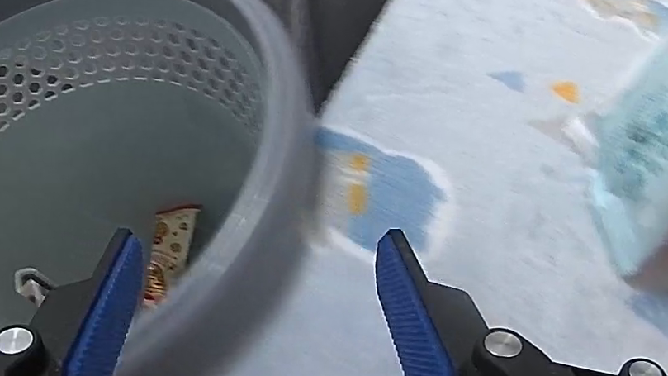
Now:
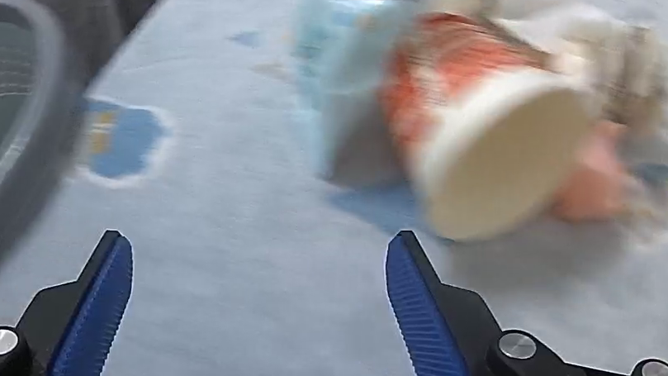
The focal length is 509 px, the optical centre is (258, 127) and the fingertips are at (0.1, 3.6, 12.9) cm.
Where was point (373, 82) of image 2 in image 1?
out of view
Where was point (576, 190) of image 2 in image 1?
out of view
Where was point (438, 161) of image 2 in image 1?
out of view
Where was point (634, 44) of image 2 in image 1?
out of view
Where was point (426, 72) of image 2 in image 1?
out of view
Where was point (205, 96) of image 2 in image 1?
[480, 151]
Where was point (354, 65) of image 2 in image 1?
out of view
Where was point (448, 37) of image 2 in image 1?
out of view
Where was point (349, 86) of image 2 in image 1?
out of view
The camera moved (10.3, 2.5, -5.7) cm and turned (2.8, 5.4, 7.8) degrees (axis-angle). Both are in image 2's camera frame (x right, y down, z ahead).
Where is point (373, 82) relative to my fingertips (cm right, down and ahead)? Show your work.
Match in image 1: out of view, so can't triangulate
Estimated depth: about 19.5 cm
Right of the camera = (x - centre x) * depth / focal length = (373 - 258) * 19.5 / 509 = 4.4 cm
Down from the camera = (y - centre y) * depth / focal length = (82 - 127) * 19.5 / 509 = -1.7 cm
From the fingertips = (right, down, depth) - fingertips = (4.4, -1.7, 19.5) - (0.1, 3.6, 12.9) = (4.3, -5.3, 6.6) cm
Between the fingers? no
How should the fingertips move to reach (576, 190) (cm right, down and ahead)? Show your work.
Match in image 1: out of view, so can't triangulate
Estimated depth: about 17.6 cm
Right of the camera: about 12.9 cm
Down from the camera: about 2.6 cm
From the fingertips = (right, down, depth) - fingertips = (12.9, 2.6, 17.6) - (0.1, 3.6, 12.9) = (12.8, -1.0, 4.7) cm
Between the fingers? no
